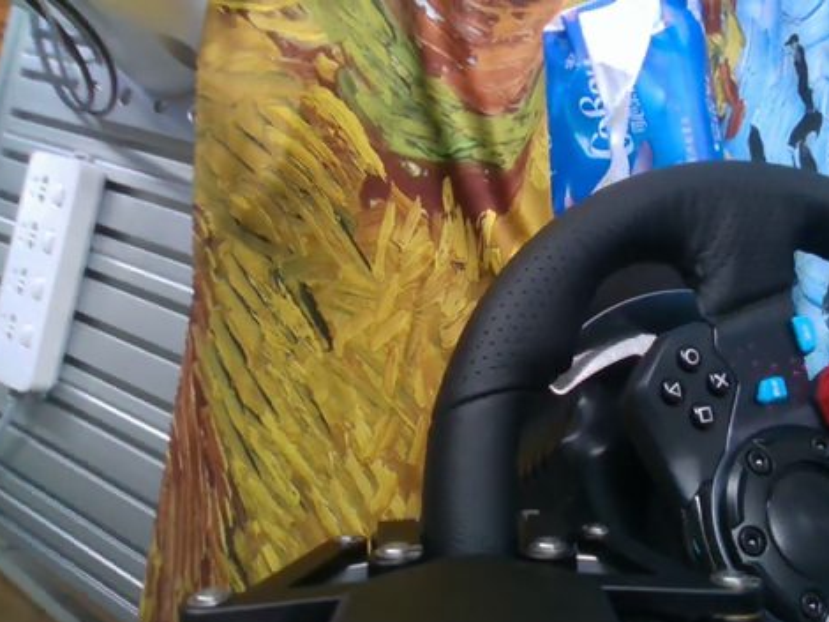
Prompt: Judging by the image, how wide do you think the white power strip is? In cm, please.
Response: 6.5

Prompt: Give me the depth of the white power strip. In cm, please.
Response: 65.8

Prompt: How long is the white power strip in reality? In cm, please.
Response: 19.7

